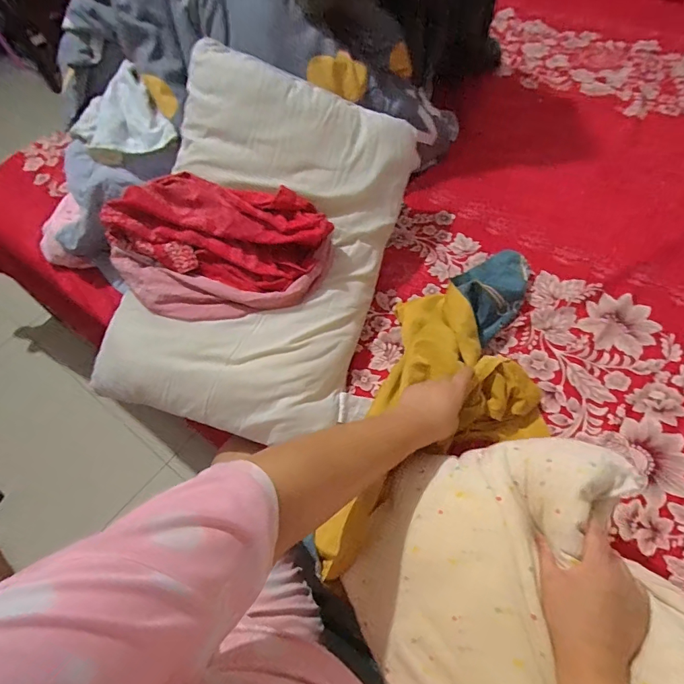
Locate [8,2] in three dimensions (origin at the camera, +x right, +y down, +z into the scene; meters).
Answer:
(-1.266, -1.289, 1.611)

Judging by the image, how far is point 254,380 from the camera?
0.636m

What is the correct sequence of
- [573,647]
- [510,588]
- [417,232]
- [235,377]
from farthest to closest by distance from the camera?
[417,232] → [235,377] → [510,588] → [573,647]

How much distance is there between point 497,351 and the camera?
73.6cm

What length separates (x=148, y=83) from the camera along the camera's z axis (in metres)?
0.758

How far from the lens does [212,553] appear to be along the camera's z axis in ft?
0.894

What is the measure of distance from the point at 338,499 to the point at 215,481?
134mm

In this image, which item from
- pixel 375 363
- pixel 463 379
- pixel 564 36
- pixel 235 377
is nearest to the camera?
pixel 463 379

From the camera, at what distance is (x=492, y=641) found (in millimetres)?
390

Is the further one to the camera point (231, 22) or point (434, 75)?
point (434, 75)

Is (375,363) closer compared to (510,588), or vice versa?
(510,588)

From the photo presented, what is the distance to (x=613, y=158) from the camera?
0.961m

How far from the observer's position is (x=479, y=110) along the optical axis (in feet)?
3.436

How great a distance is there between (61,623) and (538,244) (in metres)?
0.902

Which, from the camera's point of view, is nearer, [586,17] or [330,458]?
[330,458]

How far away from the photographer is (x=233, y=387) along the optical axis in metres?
0.635

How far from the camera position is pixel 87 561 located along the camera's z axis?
233 millimetres

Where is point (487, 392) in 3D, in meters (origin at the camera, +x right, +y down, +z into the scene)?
(0.214, 0.074, 0.624)

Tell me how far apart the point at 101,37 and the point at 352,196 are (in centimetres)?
62.0

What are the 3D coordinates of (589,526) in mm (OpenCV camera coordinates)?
(242, 180, 416)

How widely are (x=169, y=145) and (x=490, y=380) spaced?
0.729m

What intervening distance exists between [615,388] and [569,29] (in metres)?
1.232

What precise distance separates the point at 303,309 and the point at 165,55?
0.517 metres
